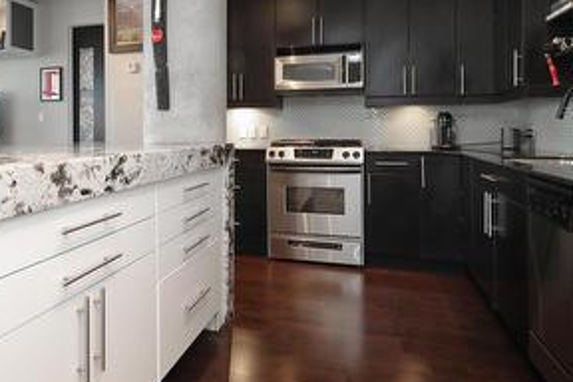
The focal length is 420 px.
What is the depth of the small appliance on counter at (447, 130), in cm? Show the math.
Endpoints: (444, 110), (447, 150)
Actual span ≈ 35.1 cm
Apparent span = sqrt((447 - 444)^2 + (150 - 110)^2) = 40 px
Depth = focal length * actual span / apparent span = 420 * 35.1 / 40 = 368.6 cm
